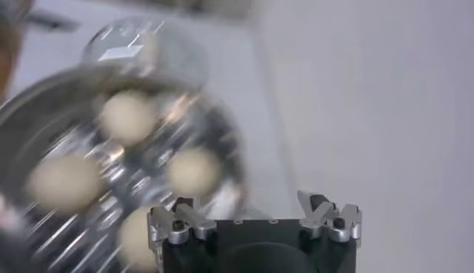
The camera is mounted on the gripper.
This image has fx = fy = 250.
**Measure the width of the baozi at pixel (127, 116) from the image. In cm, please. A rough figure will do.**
Approximately 8 cm

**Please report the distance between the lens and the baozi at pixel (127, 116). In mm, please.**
Approximately 351 mm

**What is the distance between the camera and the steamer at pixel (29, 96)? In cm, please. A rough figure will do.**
Approximately 29 cm

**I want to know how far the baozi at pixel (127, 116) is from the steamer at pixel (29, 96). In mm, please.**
Approximately 110 mm

